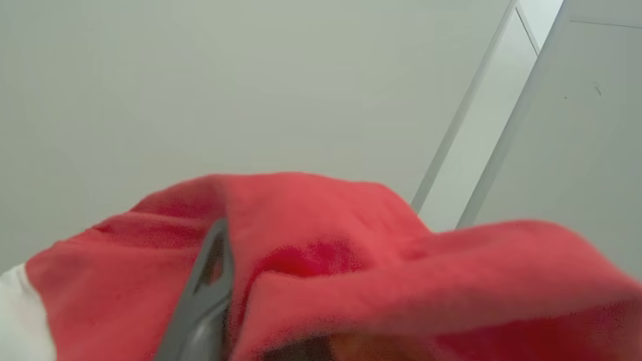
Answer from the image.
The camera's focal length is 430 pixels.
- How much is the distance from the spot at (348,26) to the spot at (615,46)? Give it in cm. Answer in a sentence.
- The segment joining the spot at (348,26) and the spot at (615,46) has a length of 51.6 centimeters.
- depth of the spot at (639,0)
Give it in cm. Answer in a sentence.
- In camera coordinates, the spot at (639,0) has a depth of 89.8 centimeters.
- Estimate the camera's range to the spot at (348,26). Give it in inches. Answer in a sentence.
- The distance between the lens and the spot at (348,26) is 31.0 inches.
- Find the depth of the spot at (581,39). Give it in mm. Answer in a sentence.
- The distance between the lens and the spot at (581,39) is 932 millimeters.
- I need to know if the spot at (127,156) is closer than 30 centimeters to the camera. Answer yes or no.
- no
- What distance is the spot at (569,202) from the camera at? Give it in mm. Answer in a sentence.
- Relative to the camera, the spot at (569,202) sits at a depth of 882 millimeters.
